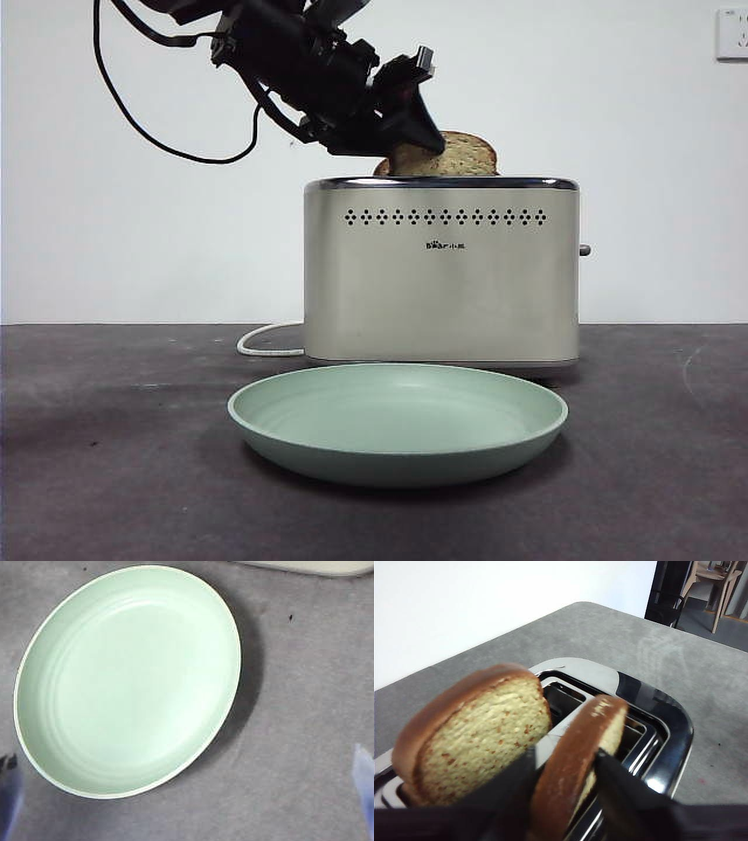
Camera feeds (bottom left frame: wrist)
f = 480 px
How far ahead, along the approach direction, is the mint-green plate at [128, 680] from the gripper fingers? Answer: That'd be 263 mm.
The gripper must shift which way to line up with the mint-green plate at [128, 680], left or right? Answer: That's left.
